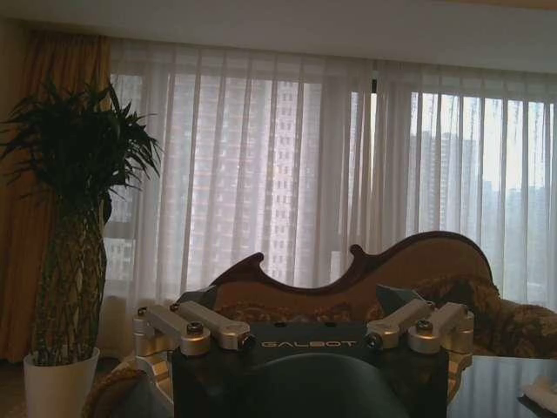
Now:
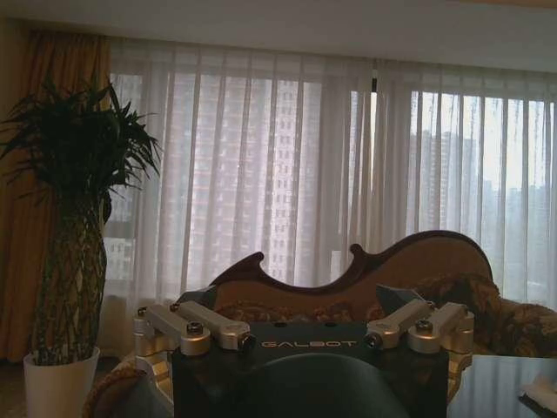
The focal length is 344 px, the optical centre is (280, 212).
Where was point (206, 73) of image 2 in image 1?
[206, 74]
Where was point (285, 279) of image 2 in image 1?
[284, 279]
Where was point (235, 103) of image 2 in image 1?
[235, 103]
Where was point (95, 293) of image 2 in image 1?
[95, 294]
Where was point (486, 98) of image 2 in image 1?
[486, 99]
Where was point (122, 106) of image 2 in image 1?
[122, 107]
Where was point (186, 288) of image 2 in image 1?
[186, 288]
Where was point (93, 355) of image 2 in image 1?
[93, 356]
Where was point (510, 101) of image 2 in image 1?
[510, 102]
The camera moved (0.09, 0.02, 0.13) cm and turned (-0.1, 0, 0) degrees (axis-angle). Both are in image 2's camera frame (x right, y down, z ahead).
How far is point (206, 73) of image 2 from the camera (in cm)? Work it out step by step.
In image 1: (206, 74)
Lens distortion: small
With the camera's turn undone = (206, 74) rotated by (0.1, 0, 0) degrees = (206, 73)
Shift in x = 206 - 206 = 0 px, too small to triangulate
Depth by eye: about 257.5 cm
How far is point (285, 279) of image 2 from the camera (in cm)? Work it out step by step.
In image 1: (284, 279)
Lens distortion: small
With the camera's turn undone = (284, 279) rotated by (0.1, 0, 0) degrees = (284, 278)
Shift in x = 284 - 285 = -1 px, too small to triangulate
Depth by eye: about 252.1 cm
